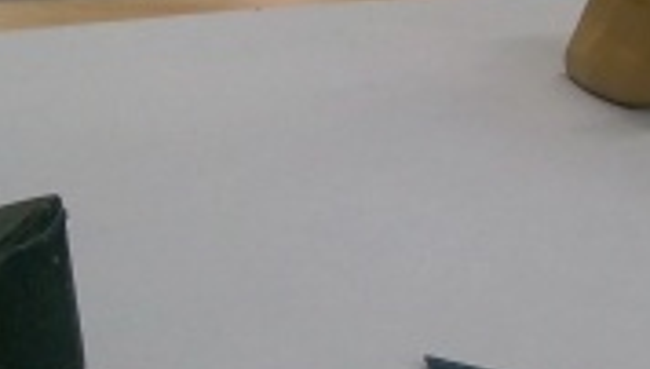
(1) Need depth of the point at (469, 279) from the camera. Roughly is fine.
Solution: 28cm
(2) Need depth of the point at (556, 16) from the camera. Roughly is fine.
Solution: 58cm
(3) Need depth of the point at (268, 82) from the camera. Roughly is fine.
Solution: 41cm
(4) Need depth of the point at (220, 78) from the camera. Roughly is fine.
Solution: 40cm
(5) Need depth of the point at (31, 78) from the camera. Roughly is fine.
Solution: 37cm
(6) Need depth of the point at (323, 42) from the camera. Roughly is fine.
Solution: 47cm
